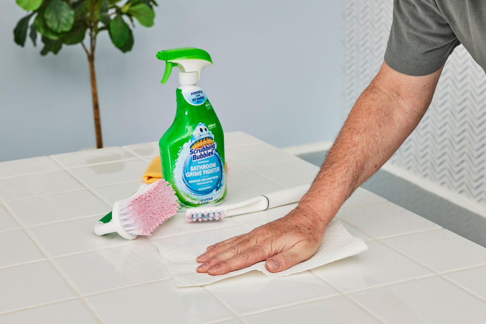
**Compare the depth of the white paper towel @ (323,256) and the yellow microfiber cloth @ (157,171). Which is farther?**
the yellow microfiber cloth

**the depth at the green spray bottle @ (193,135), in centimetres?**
135.6 centimetres

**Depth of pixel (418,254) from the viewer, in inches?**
47.8 inches

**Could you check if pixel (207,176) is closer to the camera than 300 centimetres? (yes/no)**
yes

